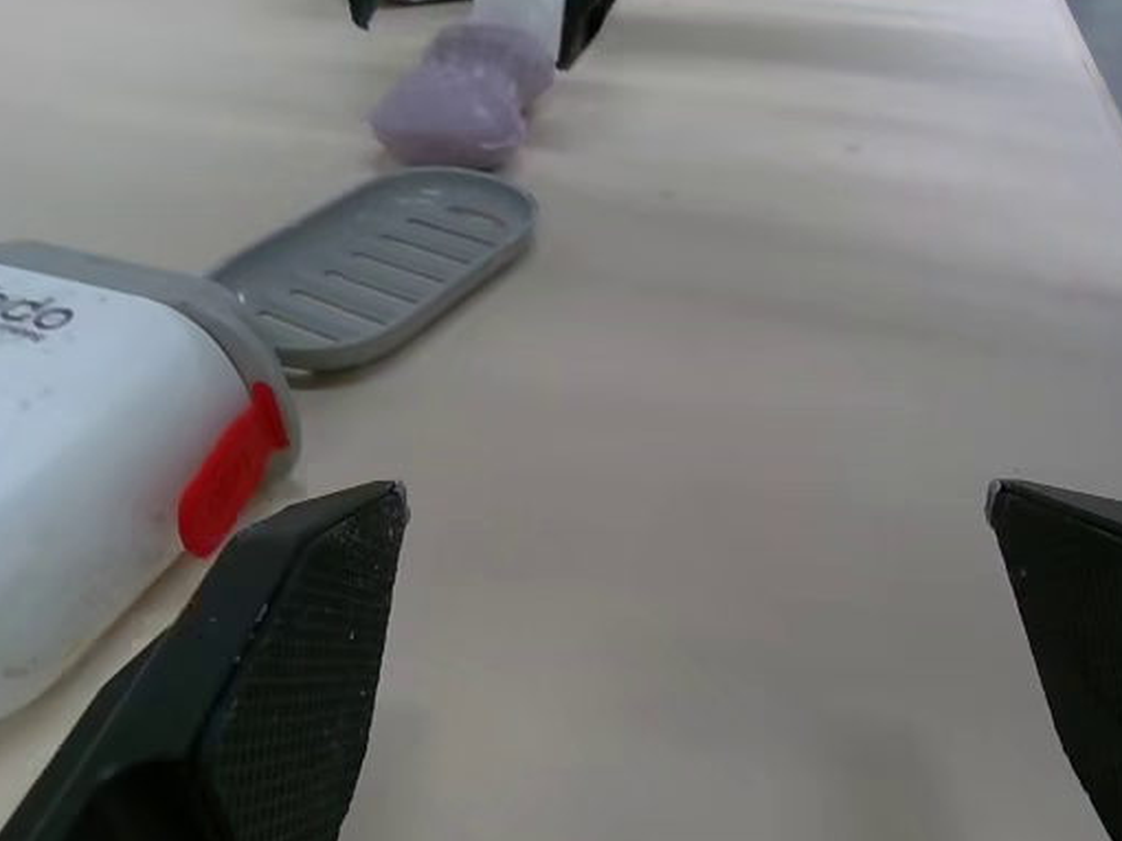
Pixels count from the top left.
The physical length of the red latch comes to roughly 28 mm.
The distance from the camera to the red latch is 142 mm.
